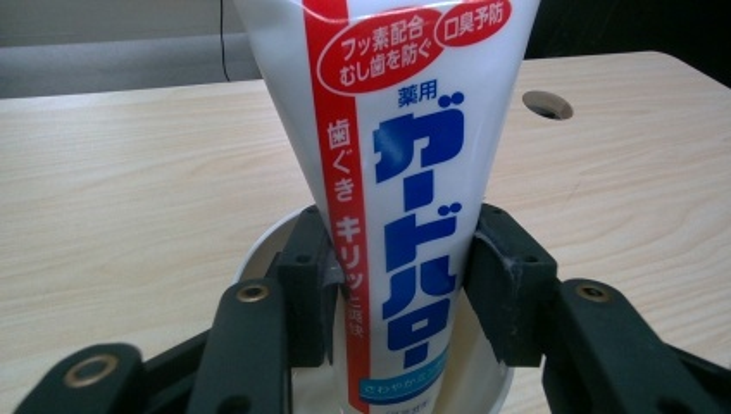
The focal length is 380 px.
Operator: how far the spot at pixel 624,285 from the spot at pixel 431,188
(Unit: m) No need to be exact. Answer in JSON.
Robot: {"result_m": 0.22}
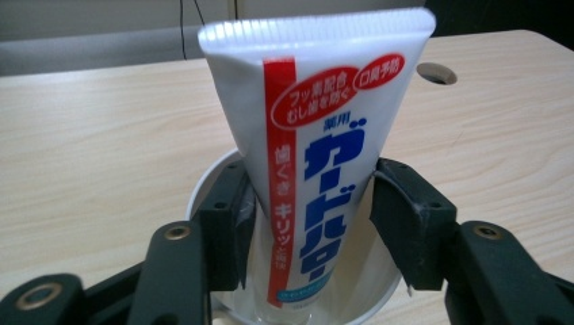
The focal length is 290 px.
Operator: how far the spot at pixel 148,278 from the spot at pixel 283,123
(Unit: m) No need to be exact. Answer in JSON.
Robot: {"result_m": 0.04}
